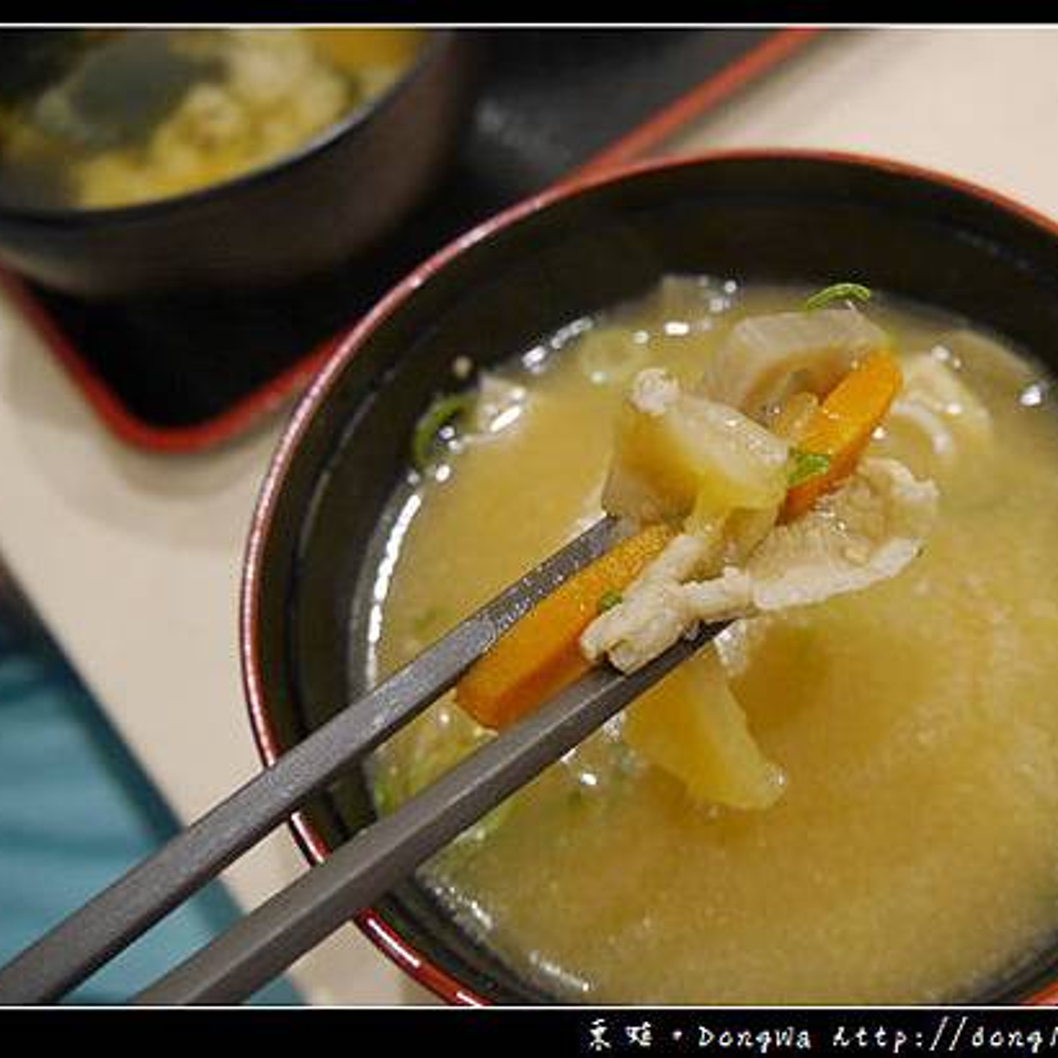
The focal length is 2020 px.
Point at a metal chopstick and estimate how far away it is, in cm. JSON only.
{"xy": [267, 798], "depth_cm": 19.2}
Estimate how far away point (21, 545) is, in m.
0.28
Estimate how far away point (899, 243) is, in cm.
25.4
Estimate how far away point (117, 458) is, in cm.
29.1
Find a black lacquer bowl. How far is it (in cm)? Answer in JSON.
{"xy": [793, 246], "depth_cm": 26.0}
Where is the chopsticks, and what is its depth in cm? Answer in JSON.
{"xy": [365, 850], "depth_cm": 19.1}
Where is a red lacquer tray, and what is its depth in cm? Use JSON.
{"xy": [496, 169], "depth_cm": 31.8}
